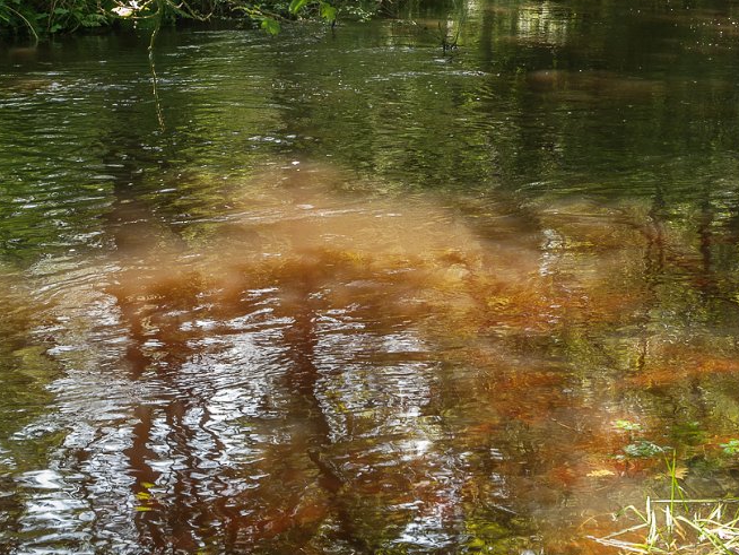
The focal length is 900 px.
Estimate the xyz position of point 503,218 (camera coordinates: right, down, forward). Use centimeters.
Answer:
(97, -43, 658)

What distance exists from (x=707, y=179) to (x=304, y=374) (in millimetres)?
4604

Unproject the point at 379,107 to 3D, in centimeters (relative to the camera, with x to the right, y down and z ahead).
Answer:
(11, -189, 1006)

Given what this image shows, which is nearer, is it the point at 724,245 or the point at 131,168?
the point at 724,245

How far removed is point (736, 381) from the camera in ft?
13.9

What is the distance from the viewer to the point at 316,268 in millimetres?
5686

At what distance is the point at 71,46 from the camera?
564 inches

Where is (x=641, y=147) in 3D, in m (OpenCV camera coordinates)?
(2.54, -1.21, 8.46)

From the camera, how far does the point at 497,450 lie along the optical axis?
3.72 metres

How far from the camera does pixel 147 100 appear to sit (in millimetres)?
10457

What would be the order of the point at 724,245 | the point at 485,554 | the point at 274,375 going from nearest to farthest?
the point at 485,554 → the point at 274,375 → the point at 724,245

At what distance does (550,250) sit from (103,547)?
12.0 ft

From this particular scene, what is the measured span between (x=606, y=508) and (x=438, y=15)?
15234mm

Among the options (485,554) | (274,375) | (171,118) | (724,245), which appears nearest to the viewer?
(485,554)

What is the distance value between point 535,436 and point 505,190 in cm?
372

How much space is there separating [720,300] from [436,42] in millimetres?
9795

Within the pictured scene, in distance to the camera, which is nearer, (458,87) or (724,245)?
(724,245)

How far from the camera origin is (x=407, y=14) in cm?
1772

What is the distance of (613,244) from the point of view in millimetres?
6012

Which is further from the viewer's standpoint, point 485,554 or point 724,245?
point 724,245

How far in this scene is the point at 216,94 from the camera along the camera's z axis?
1071 centimetres

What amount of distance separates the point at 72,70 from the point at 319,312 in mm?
8668

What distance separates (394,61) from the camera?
12618mm
